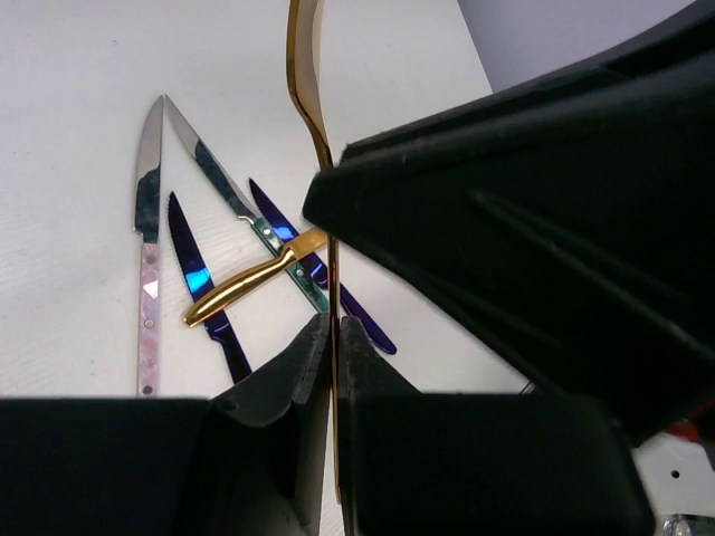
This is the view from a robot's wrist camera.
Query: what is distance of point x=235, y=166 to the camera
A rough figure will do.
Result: Approx. 37 cm
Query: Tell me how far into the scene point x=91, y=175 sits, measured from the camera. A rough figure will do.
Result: Approx. 30 cm
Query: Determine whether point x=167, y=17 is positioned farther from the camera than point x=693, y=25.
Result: Yes
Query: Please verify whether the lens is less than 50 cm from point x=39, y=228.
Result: Yes
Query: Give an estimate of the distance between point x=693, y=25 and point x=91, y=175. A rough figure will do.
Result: Approx. 33 cm
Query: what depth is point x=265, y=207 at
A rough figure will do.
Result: Approx. 37 cm
